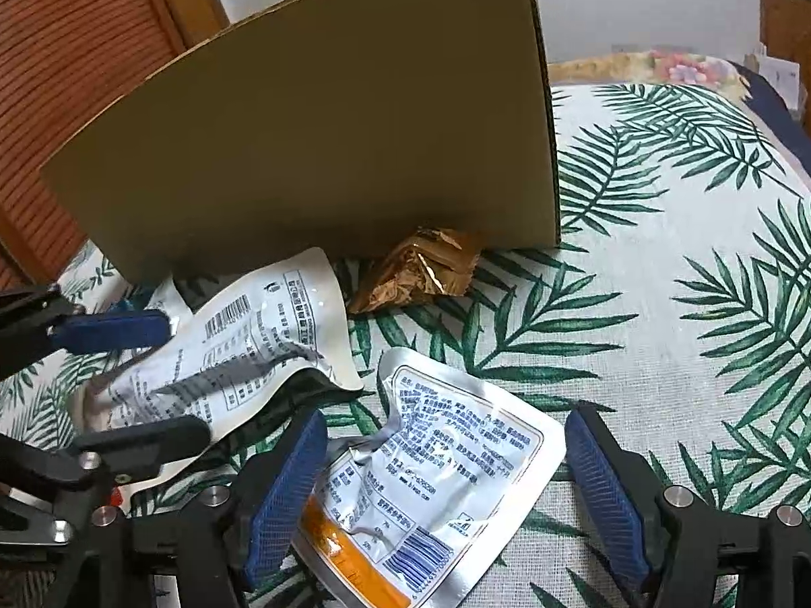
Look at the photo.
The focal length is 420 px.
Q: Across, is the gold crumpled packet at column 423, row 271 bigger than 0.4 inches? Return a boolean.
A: True
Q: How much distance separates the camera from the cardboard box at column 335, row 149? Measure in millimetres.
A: Approximately 146 millimetres.
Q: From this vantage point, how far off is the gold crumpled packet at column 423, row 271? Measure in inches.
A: The camera is 5.9 inches from the gold crumpled packet at column 423, row 271.
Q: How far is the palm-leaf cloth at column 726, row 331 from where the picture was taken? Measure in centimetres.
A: Maybe 12.7 centimetres.
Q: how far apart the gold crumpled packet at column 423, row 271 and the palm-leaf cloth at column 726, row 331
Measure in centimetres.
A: Straight line: 11.6 centimetres.
